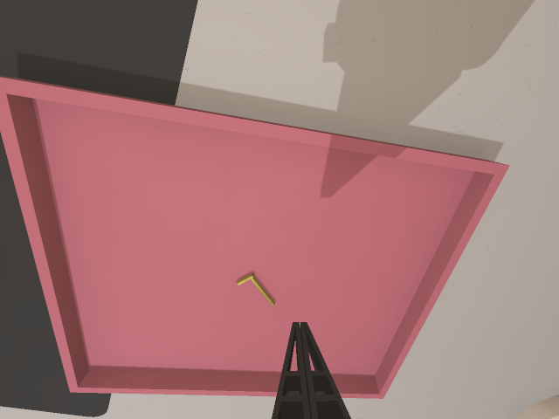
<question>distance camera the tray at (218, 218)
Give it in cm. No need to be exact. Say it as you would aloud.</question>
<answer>seventeen centimetres</answer>
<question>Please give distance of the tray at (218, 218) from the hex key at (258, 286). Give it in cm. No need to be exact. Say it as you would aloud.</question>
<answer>seven centimetres</answer>
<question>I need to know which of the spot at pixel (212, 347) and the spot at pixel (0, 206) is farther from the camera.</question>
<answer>the spot at pixel (212, 347)</answer>
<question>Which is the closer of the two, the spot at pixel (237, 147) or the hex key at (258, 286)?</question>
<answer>the spot at pixel (237, 147)</answer>
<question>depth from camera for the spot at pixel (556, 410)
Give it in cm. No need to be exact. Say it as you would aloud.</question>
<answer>thirty centimetres</answer>
